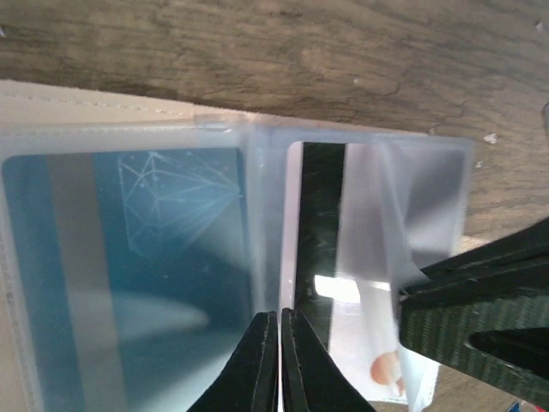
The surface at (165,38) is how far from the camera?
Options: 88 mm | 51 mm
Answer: 88 mm
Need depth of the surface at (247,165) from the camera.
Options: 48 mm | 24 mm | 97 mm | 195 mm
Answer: 97 mm
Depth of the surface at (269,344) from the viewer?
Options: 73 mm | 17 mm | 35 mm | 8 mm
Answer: 73 mm
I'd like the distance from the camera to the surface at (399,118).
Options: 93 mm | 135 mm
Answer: 135 mm
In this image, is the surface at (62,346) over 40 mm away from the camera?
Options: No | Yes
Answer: Yes
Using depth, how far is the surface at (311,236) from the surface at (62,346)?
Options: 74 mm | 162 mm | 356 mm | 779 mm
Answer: 74 mm
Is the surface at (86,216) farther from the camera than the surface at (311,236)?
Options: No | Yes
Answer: No
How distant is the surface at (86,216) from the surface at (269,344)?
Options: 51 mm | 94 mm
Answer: 51 mm
